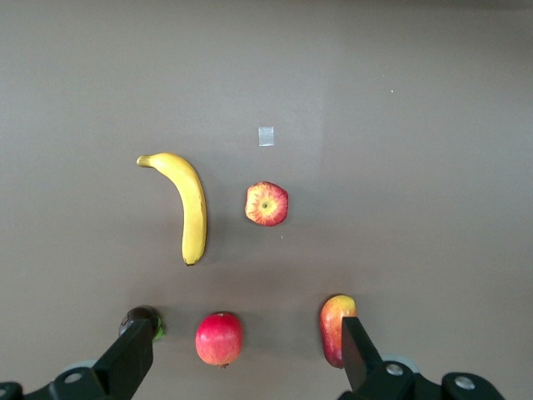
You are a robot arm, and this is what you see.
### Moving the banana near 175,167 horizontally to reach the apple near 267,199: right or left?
right

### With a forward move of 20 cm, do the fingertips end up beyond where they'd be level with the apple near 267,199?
no

